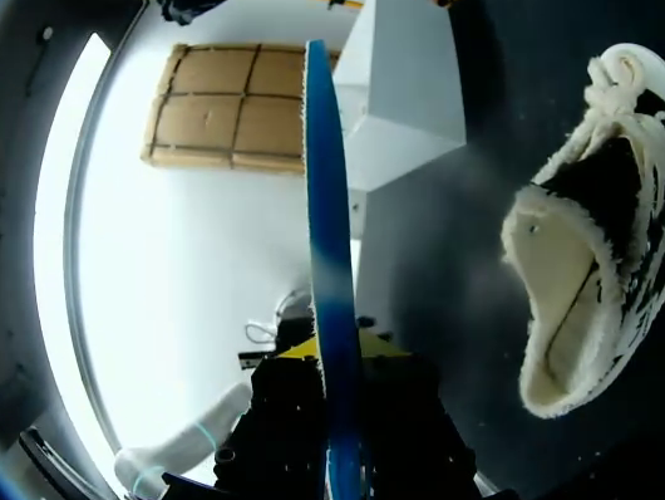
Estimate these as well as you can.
### What's the distance to the surface at (196,98) from the camera position? [feet] Return JSON.
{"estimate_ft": 3.9}

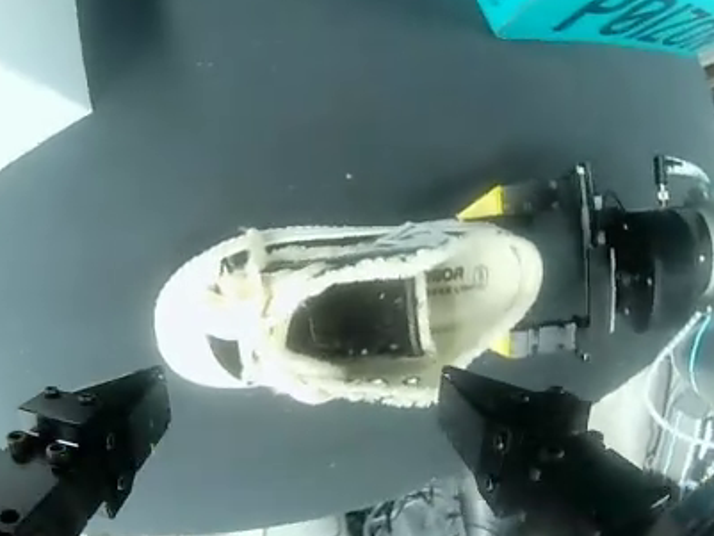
### What's the distance to the surface at (255,476) from the camera position? [feet] Return JSON.
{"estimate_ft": 0.9}

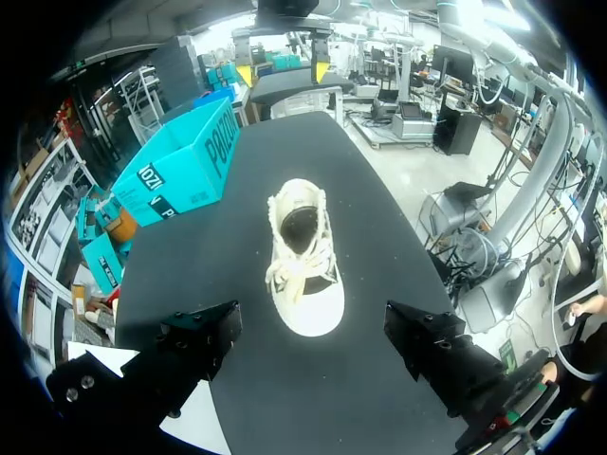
### What's the distance to the surface at (391,130) from the camera position? [feet] Return JSON.
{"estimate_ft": 6.0}

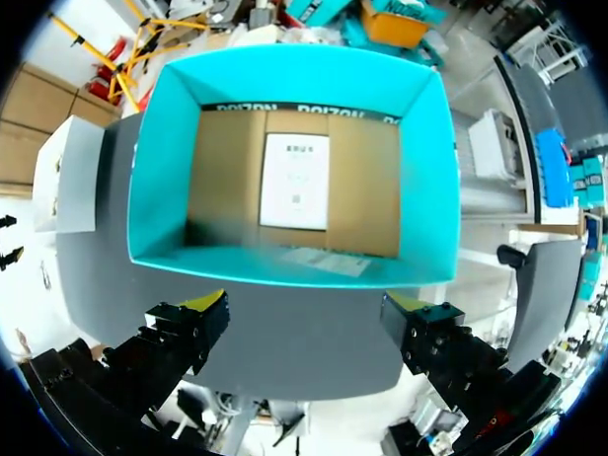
### What's the distance to the surface at (339,128) from the camera position? [feet] Return JSON.
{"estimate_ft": 1.1}

